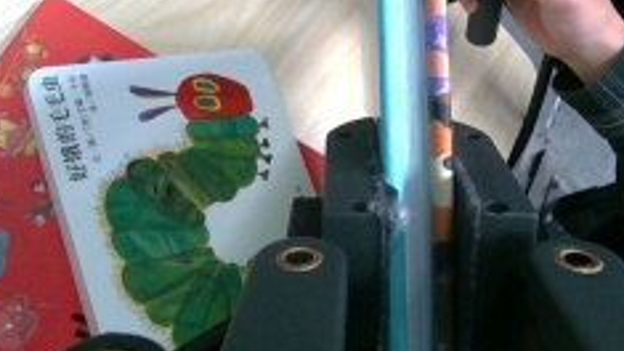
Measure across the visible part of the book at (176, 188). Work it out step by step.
True span ≈ 12.7 cm
Edges: (62, 220), (300, 154)
Span in the image = √((300 − 62)² + (220 − 154)²) = 247 px
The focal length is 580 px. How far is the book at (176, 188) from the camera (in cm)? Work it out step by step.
Distance from the camera = focal length × true span ÷ span in the image = 580 × 12.7 ÷ 247 = 29.8 cm
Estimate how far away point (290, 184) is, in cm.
32.0
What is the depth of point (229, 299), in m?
0.275
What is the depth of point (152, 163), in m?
0.275
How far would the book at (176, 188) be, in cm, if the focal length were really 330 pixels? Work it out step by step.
Distance from the camera = focal length × true span ÷ span in the image = 330 × 12.7 ÷ 247 = 17.0 cm
